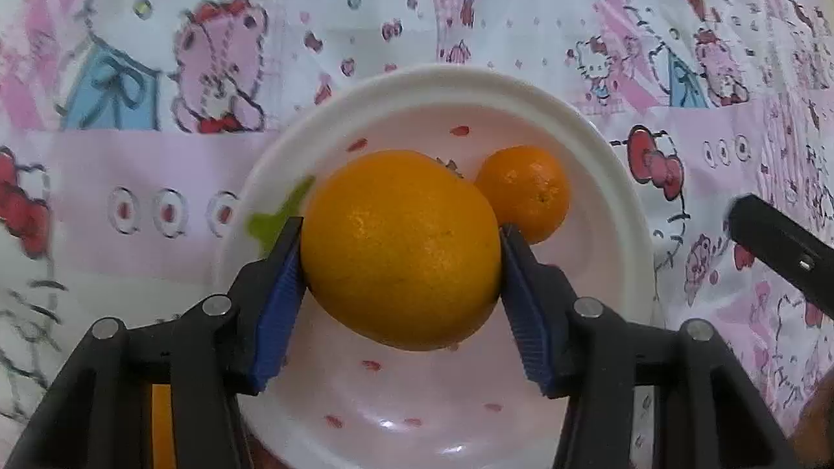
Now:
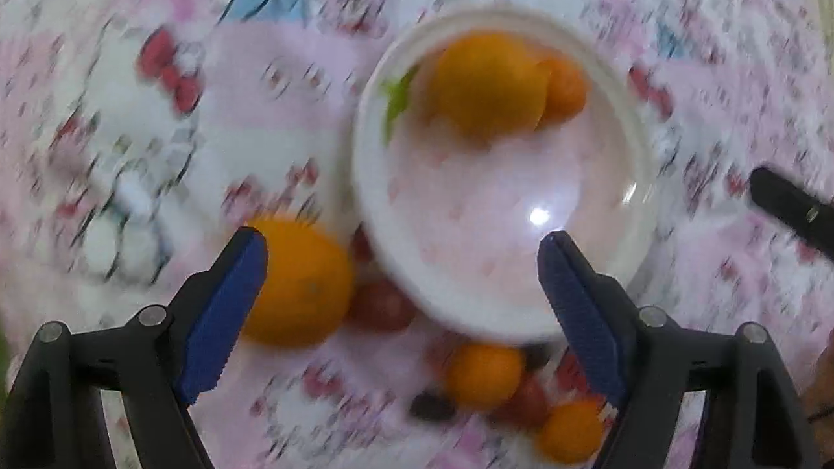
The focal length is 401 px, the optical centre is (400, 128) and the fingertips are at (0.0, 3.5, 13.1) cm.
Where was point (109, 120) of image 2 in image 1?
out of view
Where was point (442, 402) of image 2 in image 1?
out of view
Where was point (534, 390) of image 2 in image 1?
out of view
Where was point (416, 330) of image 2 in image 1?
out of view
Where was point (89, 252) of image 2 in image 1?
out of view
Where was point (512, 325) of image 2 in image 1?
out of view
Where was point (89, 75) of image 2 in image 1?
out of view
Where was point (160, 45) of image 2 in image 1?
[1, 170]
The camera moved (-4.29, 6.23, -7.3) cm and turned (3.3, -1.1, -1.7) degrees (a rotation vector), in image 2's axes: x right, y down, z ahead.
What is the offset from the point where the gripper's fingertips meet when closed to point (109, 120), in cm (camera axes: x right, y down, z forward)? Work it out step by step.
Same point in image 1: out of view, so can't triangulate
Depth by eye ≈ 16.0 cm
Right of the camera ≈ -14.5 cm
Down from the camera ≈ -0.4 cm
From the fingertips = (right, down, depth) - fingertips = (-14.5, -0.4, 16.0) - (0.0, 3.5, 13.1) = (-14.5, -3.9, 2.9) cm
Between the fingers? no
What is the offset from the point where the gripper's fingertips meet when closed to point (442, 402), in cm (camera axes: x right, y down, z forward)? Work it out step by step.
Same point in image 1: out of view, so can't triangulate
Depth by eye ≈ 18.2 cm
Right of the camera ≈ 2.3 cm
Down from the camera ≈ 15.1 cm
From the fingertips = (right, down, depth) - fingertips = (2.3, 15.1, 18.2) - (0.0, 3.5, 13.1) = (2.3, 11.6, 5.1) cm
Between the fingers? no
